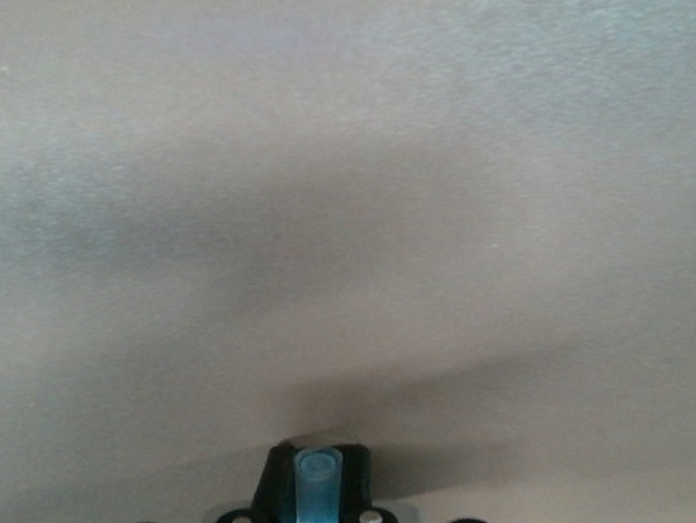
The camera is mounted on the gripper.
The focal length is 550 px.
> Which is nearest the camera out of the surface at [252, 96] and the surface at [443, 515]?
The surface at [252, 96].
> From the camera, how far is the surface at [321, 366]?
0.150 meters.
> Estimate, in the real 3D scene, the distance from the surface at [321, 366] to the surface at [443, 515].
0.060 meters.
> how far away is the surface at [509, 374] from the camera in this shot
0.148 meters.
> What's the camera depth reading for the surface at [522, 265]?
0.141 meters.
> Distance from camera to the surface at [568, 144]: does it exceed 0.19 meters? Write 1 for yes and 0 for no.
0
